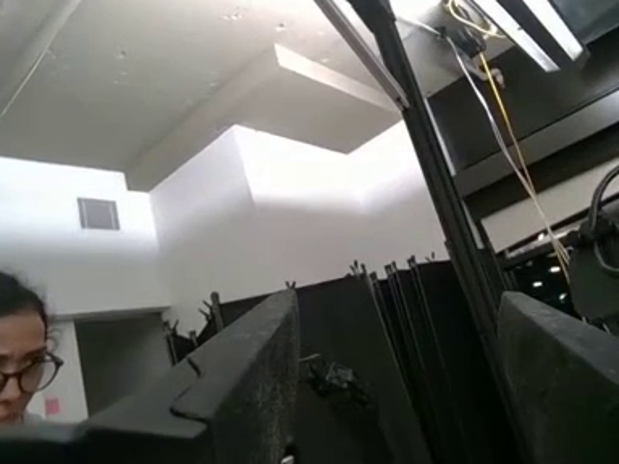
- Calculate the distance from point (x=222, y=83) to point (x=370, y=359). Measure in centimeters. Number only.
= 193.3
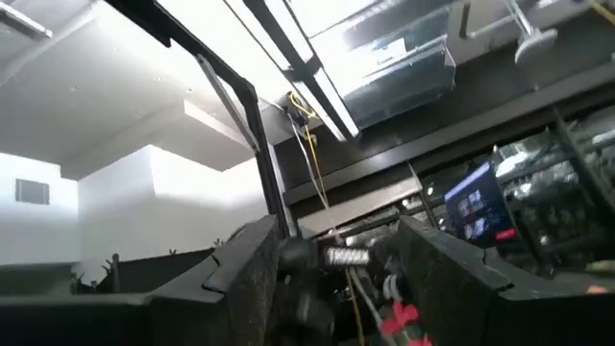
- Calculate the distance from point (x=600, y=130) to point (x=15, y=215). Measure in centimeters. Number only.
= 579.9
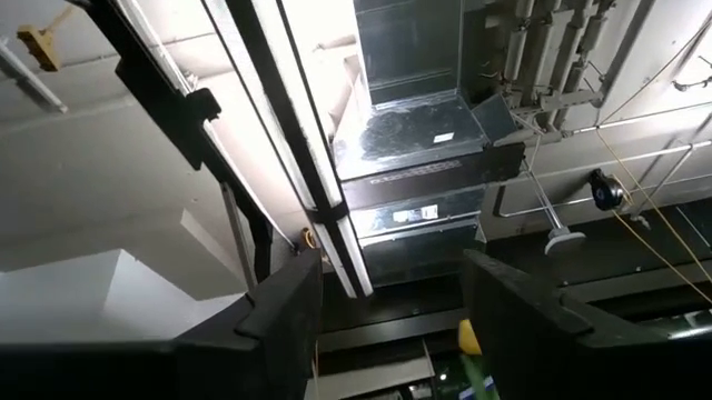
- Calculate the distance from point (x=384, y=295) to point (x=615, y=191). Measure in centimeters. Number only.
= 241.2
